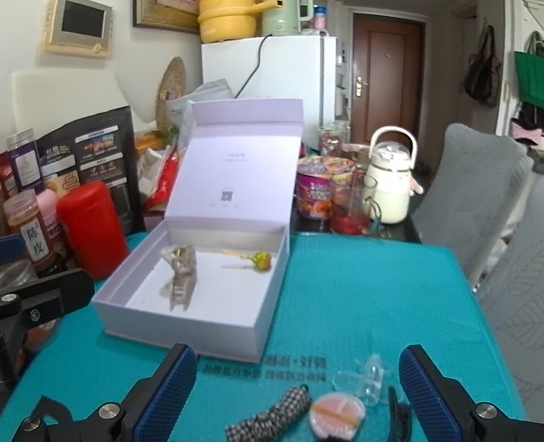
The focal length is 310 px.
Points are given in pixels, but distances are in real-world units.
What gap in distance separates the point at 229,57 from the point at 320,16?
1.383ft

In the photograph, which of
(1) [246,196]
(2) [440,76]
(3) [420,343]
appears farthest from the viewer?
(2) [440,76]

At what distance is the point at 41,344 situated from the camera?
1.048ft

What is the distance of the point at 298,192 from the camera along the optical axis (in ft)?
2.073

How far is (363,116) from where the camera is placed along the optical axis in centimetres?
370.5

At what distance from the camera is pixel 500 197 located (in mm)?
561

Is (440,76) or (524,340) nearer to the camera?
(524,340)

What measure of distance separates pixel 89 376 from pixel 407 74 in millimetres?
4113

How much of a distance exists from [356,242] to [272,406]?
337 millimetres

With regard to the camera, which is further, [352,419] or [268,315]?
[268,315]

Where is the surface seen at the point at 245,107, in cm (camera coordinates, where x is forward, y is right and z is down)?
(56.4, -5.3, -22.2)

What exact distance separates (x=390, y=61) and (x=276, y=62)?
3.052 metres

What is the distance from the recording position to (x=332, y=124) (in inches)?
35.07

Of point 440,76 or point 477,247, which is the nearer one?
point 477,247

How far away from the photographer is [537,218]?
37.3cm

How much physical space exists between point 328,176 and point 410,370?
506mm

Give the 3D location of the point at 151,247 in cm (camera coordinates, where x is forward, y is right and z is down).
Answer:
(47.5, -19.9, 3.9)

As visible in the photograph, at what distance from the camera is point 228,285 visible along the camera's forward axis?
1.423 feet

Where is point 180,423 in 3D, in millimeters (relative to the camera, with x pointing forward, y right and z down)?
(243, -95, 195)

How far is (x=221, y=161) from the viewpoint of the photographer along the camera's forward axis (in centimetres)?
55.3

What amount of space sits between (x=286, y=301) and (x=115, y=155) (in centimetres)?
41.0

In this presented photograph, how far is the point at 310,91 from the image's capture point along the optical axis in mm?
1053

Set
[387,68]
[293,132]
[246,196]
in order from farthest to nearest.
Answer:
1. [387,68]
2. [293,132]
3. [246,196]
